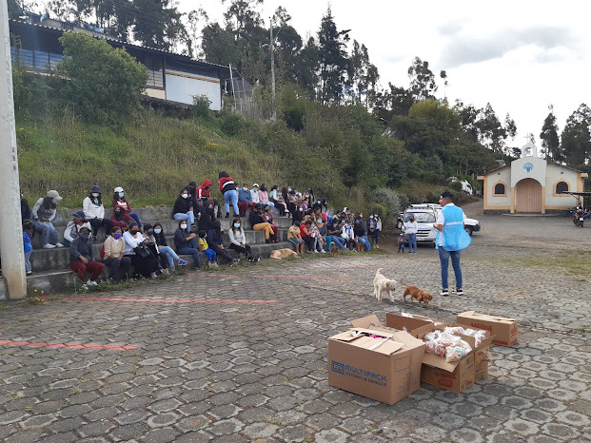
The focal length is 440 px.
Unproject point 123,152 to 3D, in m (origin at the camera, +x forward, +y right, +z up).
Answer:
(16.99, -6.69, 2.68)

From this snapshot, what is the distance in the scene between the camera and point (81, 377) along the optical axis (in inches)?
170

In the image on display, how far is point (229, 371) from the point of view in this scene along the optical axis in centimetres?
447

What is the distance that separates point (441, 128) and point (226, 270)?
166 ft

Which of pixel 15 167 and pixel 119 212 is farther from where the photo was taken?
pixel 119 212

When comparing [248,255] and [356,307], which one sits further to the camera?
[248,255]

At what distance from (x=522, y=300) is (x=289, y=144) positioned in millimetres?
17578

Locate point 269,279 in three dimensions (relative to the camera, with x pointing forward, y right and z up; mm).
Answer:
(10077, -593, -1327)

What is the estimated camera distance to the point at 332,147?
25797 millimetres

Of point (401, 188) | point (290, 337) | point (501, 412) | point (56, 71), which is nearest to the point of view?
point (501, 412)

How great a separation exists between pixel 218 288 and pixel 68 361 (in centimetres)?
425

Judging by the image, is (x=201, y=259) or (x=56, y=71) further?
(x=56, y=71)

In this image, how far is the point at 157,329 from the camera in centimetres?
597

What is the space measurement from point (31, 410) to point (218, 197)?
1311 centimetres

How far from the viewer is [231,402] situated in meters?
3.79

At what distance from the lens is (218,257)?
1223cm

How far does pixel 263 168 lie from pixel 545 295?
14.9m

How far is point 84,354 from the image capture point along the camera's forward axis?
5.01 m

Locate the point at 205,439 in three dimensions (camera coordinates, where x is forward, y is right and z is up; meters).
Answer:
(3.21, -0.67, -1.61)

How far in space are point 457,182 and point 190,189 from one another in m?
36.6

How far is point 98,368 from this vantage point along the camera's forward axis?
15.0 feet

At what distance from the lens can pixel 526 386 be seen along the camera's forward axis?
4.08 meters

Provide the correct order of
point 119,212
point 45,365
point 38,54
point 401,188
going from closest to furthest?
point 45,365 < point 119,212 < point 38,54 < point 401,188
